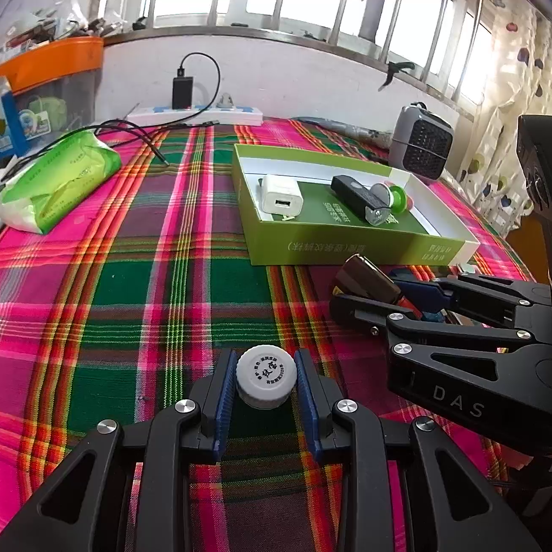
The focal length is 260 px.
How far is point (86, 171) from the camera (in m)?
0.194
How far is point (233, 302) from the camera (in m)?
0.152
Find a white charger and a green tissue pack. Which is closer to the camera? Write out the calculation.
White charger: pixel (281, 196), depth ≈ 20.1 cm
Green tissue pack: pixel (47, 190), depth ≈ 15.7 cm
Compare the depths: 15.7 < 20.1
Closer to the camera: green tissue pack
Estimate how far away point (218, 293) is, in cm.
15.5
